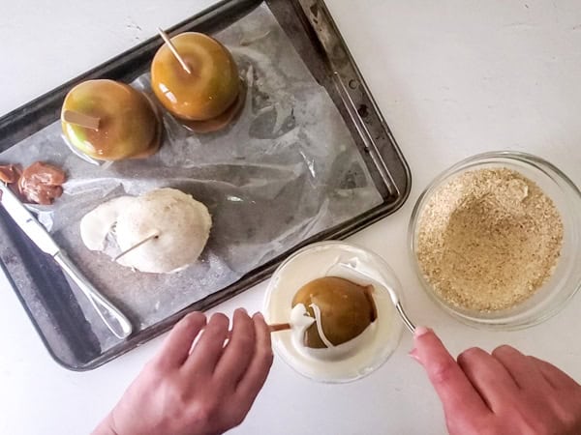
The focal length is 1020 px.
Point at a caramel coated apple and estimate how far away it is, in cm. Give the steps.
Position in the image: (114, 121)
Edges: (64, 101), (160, 140)
Span in the image = sqrt((160 - 64)^2 + (140 - 101)^2) = 104 px
True span: about 8.1 cm
Depth = focal length * true span / span in the image = 1020 * 8.1 / 104 = 79.4 cm
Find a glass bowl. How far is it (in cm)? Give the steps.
Position in the image: (327, 267)
Edges: (311, 245), (358, 378)
Span in the image = sqrt((358 - 311)^2 + (378 - 245)^2) = 141 px
True span: about 11.1 cm
Depth = focal length * true span / span in the image = 1020 * 11.1 / 141 = 80.3 cm
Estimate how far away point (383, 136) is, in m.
0.82
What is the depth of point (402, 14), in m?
0.84
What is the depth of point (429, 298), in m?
0.82
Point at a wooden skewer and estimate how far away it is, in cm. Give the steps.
Position in the image: (174, 50)
Edges: (158, 27), (190, 73)
Span in the image = sqrt((190 - 158)^2 + (73 - 27)^2) = 56 px
True span: about 4.2 cm
Depth = focal length * true span / span in the image = 1020 * 4.2 / 56 = 76.5 cm
